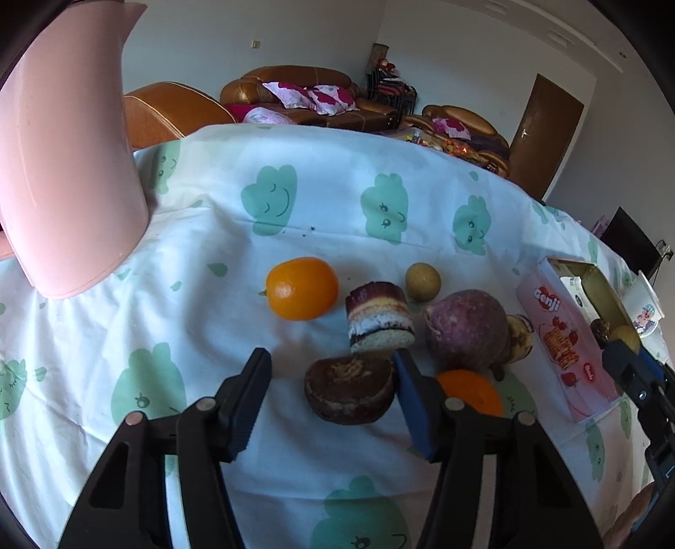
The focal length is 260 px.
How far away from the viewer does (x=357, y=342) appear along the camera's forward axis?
0.122 meters

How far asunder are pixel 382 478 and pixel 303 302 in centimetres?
9.7

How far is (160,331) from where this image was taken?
118 millimetres

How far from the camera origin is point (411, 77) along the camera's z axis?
2941 mm

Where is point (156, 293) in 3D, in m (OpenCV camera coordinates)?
(-0.106, 0.003, 0.133)

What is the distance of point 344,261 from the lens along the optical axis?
0.610ft

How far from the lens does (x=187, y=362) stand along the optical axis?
11.2 centimetres

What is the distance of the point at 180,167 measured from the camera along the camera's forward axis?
0.185 m

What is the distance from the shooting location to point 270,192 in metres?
0.194

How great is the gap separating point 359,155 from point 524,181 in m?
4.571

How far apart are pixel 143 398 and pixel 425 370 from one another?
15.0cm

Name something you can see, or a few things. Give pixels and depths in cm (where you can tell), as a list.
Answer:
- layered cake slice (380, 317): 12.1 cm
- brown round pastry (350, 391): 9.6 cm
- small tan fruit (423, 282): 16.2 cm
- purple round fruit (468, 330): 11.1 cm
- pink kettle (72, 169)

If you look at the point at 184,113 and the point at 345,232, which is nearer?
the point at 345,232

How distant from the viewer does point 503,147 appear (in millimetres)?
2535

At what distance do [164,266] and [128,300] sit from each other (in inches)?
1.38

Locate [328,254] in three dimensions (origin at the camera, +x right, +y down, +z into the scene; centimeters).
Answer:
(-0.1, -2.5, 18.8)

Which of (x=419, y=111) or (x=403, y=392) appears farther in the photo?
(x=419, y=111)
